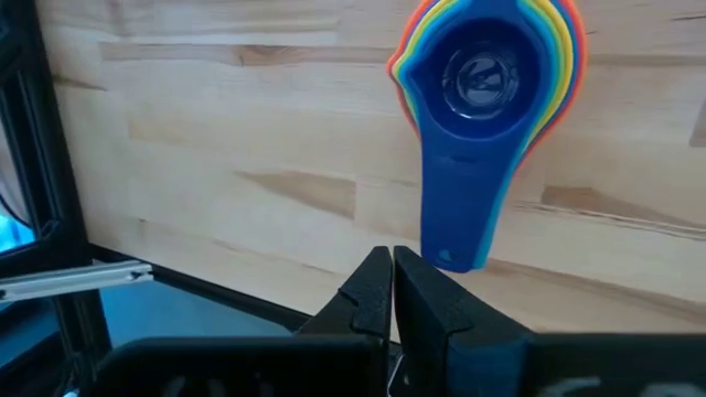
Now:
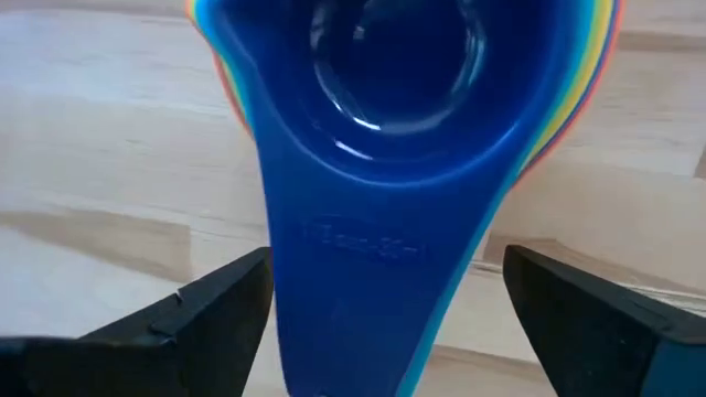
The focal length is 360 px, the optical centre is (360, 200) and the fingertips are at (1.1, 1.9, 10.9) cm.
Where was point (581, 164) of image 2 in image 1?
[607, 138]
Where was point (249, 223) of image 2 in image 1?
[392, 178]
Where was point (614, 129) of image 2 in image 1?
[629, 115]
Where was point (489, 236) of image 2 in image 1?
[543, 185]
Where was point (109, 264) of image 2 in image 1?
[306, 205]
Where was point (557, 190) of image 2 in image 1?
[590, 154]
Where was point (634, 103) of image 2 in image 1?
[643, 98]
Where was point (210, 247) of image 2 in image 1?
[366, 195]
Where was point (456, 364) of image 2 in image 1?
[523, 276]
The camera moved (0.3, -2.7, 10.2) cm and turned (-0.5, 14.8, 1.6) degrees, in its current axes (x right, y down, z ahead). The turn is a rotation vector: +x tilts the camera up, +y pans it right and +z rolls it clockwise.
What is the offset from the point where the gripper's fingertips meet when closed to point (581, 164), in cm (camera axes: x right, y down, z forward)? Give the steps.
In image 1: (607, 138)
Lens distortion: small
Corrected for the turn = (607, 138) rotated by (0.5, -14.8, -1.6) degrees = (487, 138)
Disparity in x = 487 − 581 = -94 px
Pixels from centre = 487 − 360 = 127 px
Depth = (focal length × move right − pixels from centre × move ahead) / disparity = (360 × 0.3 − 127 × 10.2) / (-94) = (108 − 1295.4) / (-94) = -1187.4 / (-94) = 12.6 cm
Right of the camera = (x − centre x) × depth / focal length = (581 − 360) × 12.6 / 360 = 7.7 cm
Down from the camera = (y − centre y) × depth / focal length = (164 − 200) × 12.6 / 360 = -1.3 cm
From the fingertips = (right, down, depth) − fingertips = (7.7, -1.3, 12.6) − (1.1, 1.9, 10.9) = (6.6, -3.2, 1.7) cm
Would closing now pinch that exact spot? no
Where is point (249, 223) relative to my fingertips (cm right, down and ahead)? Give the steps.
In image 1: (392, 178)
Lens distortion: small
Corrected for the turn = (392, 178) rotated by (0.5, -14.8, -1.6) degrees = (298, 175)
Disparity in x = 298 − 249 = 49 px
Pixels from centre = 298 − 360 = -62 px
Depth = (focal length × move right − pixels from centre × move ahead) / disparity = (360 × 0.3 − (-62) × 10.2) / 49 = (108 − (-632.4)) / 49 = 740.4 / 49 = 15.1 cm
Right of the camera = (x − centre x) × depth / focal length = (249 − 360) × 15.1 / 360 = -4.7 cm
Down from the camera = (y − centre y) × depth / focal length = (223 − 200) × 15.1 / 360 = 1.0 cm
From the fingertips = (right, down, depth) − fingertips = (-4.7, 1.0, 15.1) − (1.1, 1.9, 10.9) = (-5.8, -0.9, 4.2) cm
Would closing now pinch that exact spot? no
